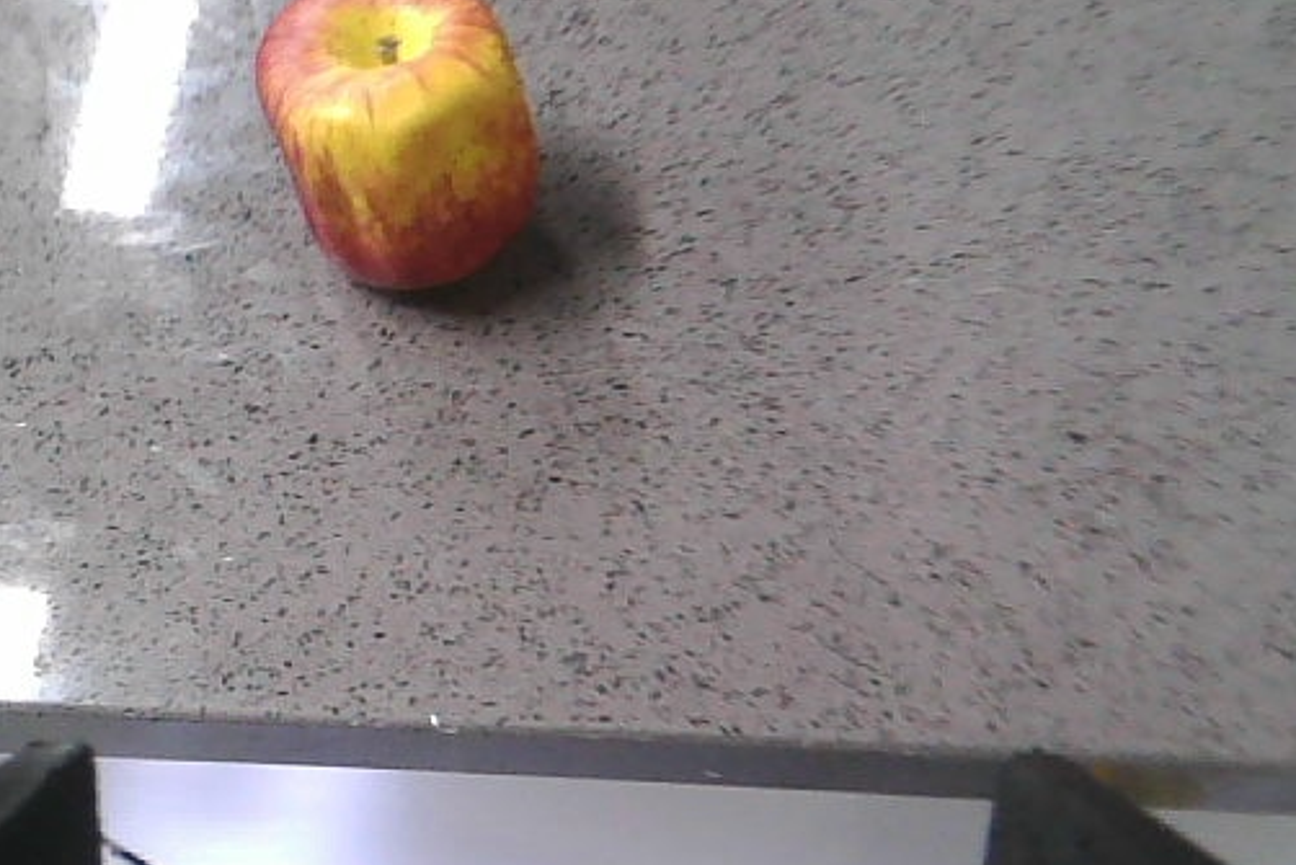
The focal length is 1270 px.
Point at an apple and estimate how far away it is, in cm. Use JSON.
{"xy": [393, 104], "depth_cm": 29.6}
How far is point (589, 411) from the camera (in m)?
0.331
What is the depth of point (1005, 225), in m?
0.355
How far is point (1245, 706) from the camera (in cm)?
29.5
